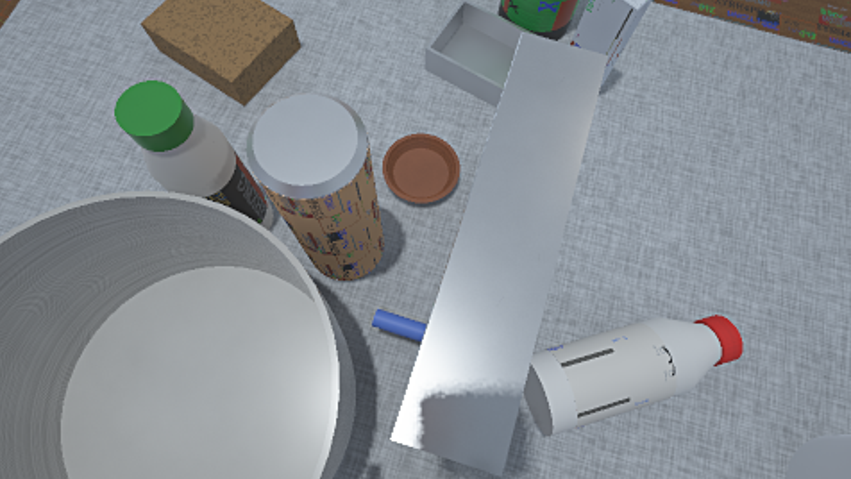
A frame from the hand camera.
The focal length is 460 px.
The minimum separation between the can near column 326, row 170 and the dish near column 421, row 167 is 0.9 in.
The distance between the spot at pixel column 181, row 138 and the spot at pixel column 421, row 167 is 6.6 in.
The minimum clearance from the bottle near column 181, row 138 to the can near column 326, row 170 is 1.2 in.
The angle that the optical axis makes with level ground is 69°.
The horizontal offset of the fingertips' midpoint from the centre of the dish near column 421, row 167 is 7.9 in.
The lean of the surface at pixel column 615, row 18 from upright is 0°.
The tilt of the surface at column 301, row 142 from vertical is 90°.
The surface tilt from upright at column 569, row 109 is 90°.
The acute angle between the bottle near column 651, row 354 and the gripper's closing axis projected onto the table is 16°.
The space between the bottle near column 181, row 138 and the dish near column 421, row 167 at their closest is 3.3 in.
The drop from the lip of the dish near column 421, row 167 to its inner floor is 0.3 in.
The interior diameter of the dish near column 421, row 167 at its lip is 2.0 in.
